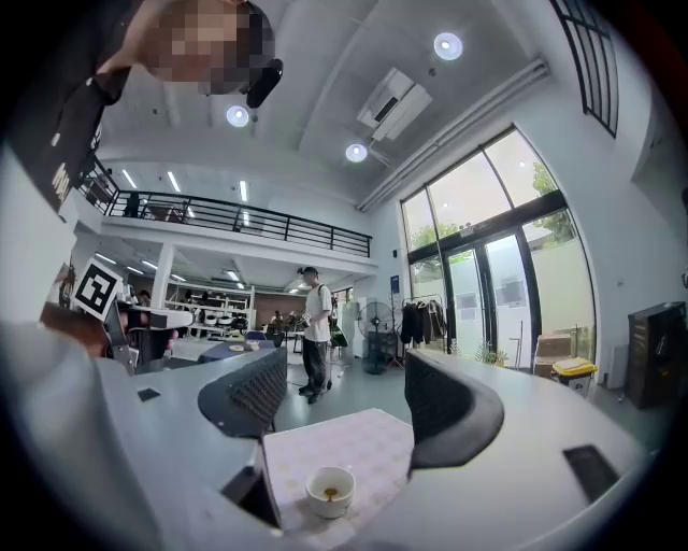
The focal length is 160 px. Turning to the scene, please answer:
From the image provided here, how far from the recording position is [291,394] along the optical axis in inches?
73.88

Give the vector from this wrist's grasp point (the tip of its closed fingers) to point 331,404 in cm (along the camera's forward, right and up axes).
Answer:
(157.9, -14.1, -161.9)

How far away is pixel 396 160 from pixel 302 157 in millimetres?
2831

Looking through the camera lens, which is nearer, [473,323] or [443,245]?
[473,323]

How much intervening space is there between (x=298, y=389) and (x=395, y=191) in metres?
5.078

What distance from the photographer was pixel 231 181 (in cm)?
435.9

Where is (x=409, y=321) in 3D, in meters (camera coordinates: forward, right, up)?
(3.077, 1.334, -1.031)

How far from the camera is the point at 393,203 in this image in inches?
166.57

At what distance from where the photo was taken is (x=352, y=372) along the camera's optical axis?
112.89 inches

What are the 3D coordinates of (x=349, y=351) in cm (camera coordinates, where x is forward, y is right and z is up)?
(435.6, 18.6, -232.1)

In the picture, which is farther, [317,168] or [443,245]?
[317,168]

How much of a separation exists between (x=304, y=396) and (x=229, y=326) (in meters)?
2.042

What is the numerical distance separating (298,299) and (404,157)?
6.825 m

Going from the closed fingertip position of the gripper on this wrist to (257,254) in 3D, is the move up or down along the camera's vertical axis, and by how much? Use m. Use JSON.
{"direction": "up", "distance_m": 0.397}

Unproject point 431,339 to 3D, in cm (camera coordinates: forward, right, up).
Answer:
(257.6, 158.8, -124.3)

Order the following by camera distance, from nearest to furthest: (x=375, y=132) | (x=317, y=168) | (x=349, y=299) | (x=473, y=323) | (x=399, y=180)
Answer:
1. (x=473, y=323)
2. (x=375, y=132)
3. (x=399, y=180)
4. (x=317, y=168)
5. (x=349, y=299)

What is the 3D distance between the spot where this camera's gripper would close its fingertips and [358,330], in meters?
4.362

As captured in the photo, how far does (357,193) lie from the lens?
5.080m

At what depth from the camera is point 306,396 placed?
1.856 meters

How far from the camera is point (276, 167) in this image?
3.998m

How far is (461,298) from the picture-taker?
8.729 feet

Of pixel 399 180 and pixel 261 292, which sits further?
pixel 261 292

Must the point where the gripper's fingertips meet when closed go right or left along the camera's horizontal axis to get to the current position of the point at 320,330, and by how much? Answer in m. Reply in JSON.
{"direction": "left", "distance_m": 0.275}

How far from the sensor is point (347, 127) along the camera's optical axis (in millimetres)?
3444

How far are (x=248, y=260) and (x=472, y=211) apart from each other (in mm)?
4979

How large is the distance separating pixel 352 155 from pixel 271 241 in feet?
9.141

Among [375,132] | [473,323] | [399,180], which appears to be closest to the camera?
[473,323]
